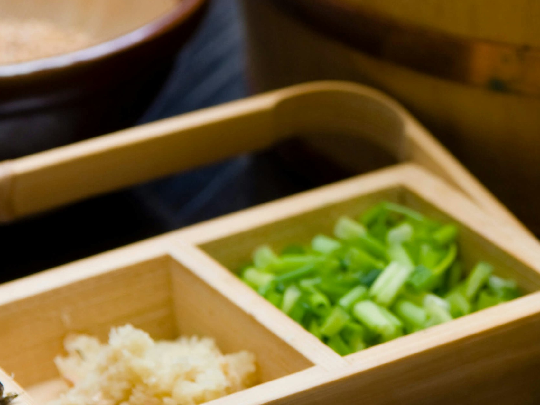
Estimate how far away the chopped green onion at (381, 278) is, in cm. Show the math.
Edge pixels: (241, 273), (522, 294)
Actual size ≈ 6.3 cm
Apparent size = √((522 - 241)² + (294 - 273)²) = 282 px
Focal length ≈ 4400 px
Depth = focal length × actual size / apparent size = 4400 × 6.3 / 282 = 98.3 cm
